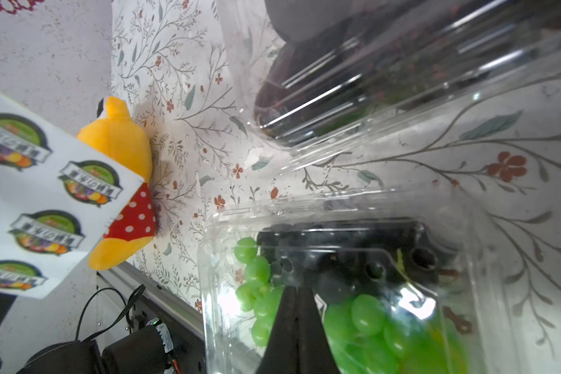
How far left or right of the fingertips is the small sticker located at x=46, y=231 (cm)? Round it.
Left: 11 cm.
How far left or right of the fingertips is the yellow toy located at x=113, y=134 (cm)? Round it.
Left: 24 cm.
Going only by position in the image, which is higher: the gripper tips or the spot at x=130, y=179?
The spot at x=130, y=179.
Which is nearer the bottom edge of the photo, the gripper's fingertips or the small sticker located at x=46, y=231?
The gripper's fingertips.
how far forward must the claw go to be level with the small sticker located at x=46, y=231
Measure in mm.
11 mm.
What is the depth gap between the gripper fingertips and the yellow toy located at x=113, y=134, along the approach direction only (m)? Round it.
0.21 m.
